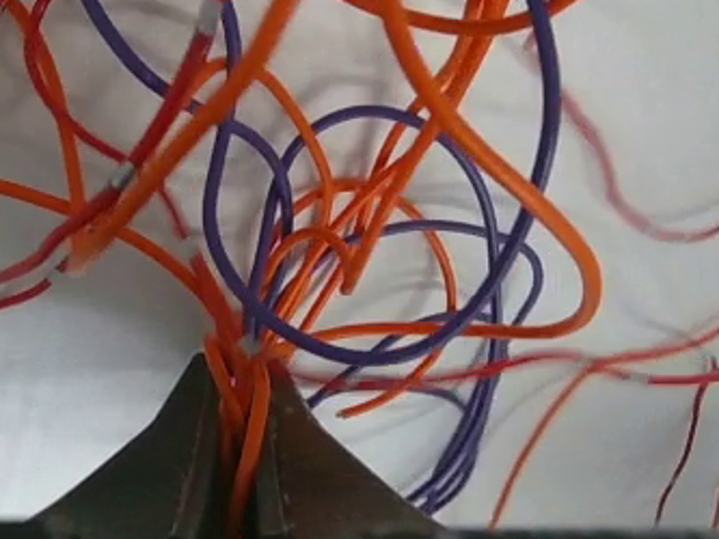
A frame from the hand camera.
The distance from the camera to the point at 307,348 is 146 millimetres.
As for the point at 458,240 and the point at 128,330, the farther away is the point at 458,240.
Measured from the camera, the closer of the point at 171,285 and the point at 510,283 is the point at 171,285.
